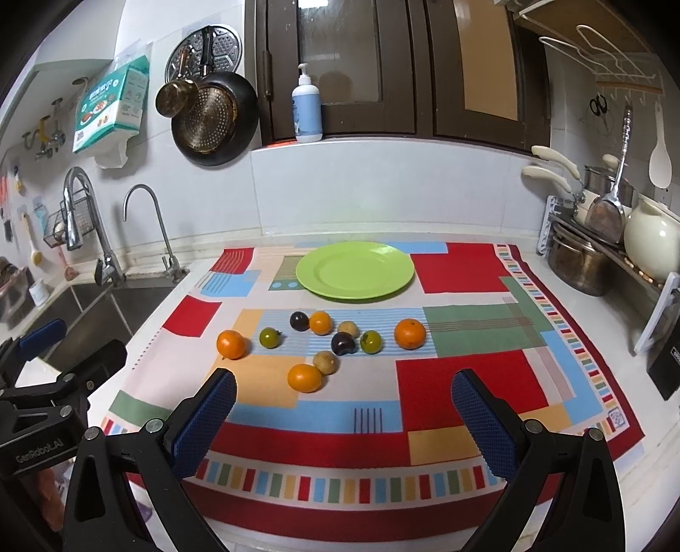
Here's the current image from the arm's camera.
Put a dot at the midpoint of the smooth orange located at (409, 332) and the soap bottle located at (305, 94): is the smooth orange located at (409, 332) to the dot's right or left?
right
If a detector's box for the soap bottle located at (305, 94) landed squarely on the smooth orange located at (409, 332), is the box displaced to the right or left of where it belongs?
right
